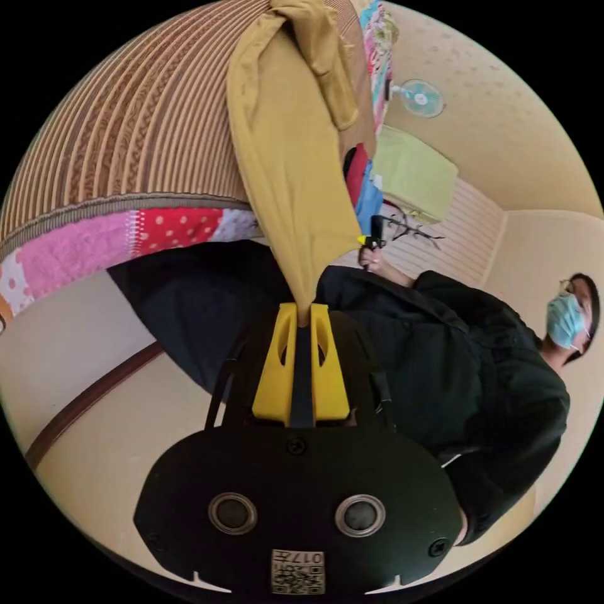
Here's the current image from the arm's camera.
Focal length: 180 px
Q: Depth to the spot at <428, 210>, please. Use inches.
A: 73.4 in
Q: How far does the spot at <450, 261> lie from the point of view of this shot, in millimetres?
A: 2242 mm
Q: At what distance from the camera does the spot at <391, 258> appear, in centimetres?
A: 254.3 cm
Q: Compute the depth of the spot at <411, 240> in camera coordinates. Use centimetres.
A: 234.3 cm
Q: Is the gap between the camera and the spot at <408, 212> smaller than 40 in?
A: no
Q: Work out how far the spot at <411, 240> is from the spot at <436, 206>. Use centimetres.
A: 66.9 cm
